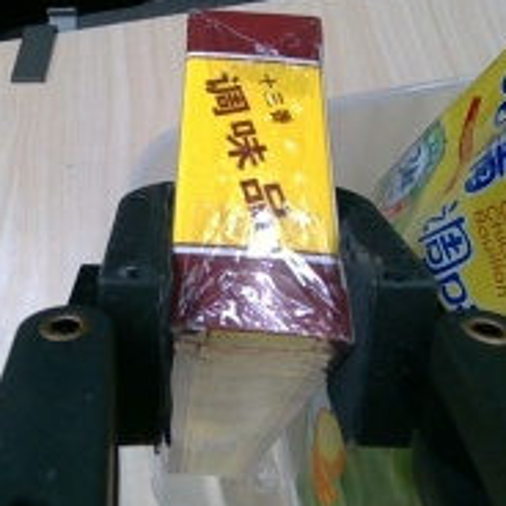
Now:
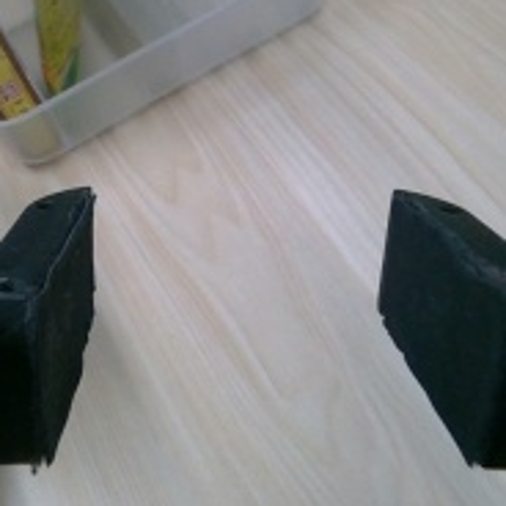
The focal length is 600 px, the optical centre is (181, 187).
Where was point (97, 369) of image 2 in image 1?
out of view
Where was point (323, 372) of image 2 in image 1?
out of view
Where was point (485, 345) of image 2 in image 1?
on the gripper
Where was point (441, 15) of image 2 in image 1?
out of view
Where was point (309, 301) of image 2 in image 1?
out of view
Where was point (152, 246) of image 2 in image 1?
out of view
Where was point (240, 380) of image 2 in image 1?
out of view
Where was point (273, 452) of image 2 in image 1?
out of view
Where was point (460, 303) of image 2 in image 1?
on the gripper
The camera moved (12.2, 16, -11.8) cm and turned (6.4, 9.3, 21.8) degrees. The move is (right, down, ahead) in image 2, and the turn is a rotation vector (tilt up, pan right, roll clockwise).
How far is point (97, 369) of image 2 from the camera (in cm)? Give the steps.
Same point in image 1: out of view, so can't triangulate
Estimated depth ≈ 27.5 cm
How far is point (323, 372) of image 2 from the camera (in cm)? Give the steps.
Same point in image 1: out of view, so can't triangulate
Estimated depth ≈ 25.7 cm
